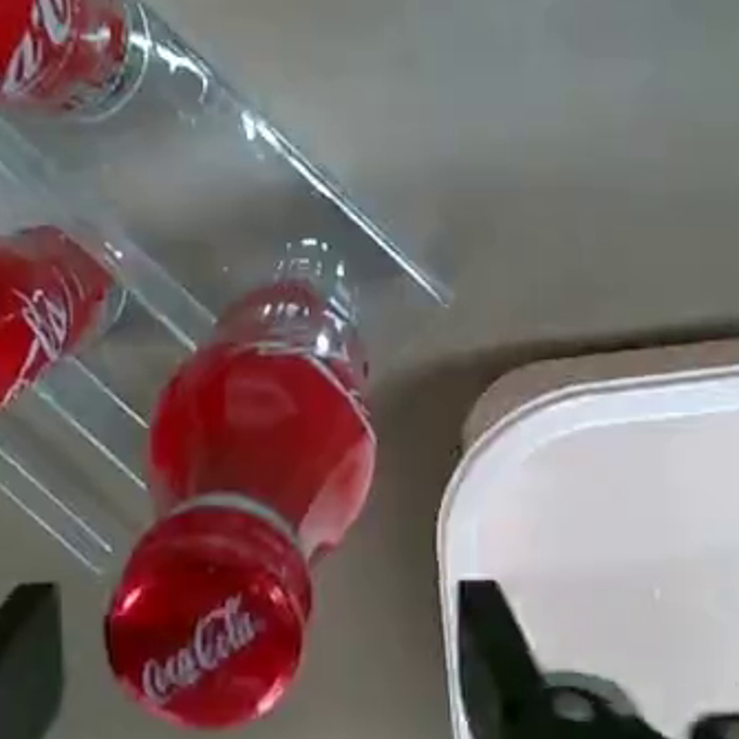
the Coca-Cola bottle @ (261, 431) offset from fingertips: left 0.001 m, then up 0.030 m, then forward 0.008 m
